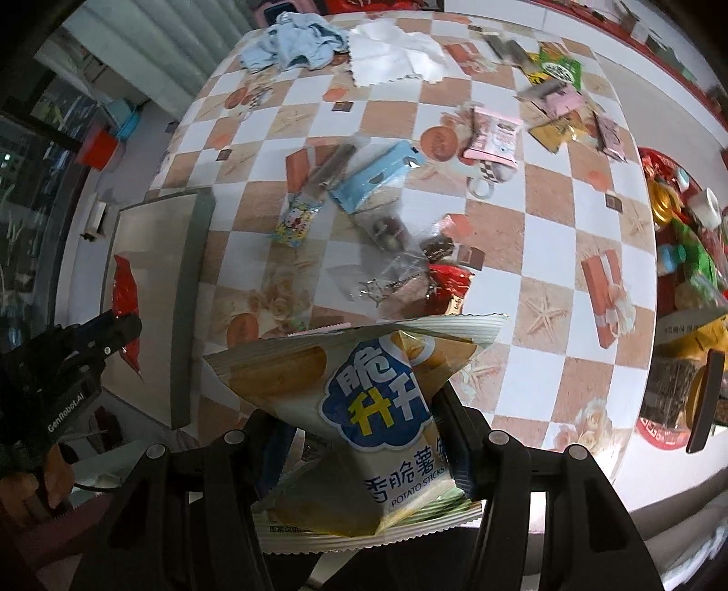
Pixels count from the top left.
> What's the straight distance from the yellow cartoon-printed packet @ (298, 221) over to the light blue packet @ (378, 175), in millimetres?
~96 mm
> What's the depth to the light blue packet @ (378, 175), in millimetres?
~262 mm
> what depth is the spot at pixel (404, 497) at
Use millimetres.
~70 mm
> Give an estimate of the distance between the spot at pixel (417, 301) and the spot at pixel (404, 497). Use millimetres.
~198 mm
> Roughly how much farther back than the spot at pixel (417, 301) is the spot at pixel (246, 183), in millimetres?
~55 mm
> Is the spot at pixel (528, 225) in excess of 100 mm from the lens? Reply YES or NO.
YES
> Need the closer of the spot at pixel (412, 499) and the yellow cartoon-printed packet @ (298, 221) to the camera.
The spot at pixel (412, 499)
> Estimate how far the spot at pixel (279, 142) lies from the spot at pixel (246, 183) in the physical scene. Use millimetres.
~69 mm
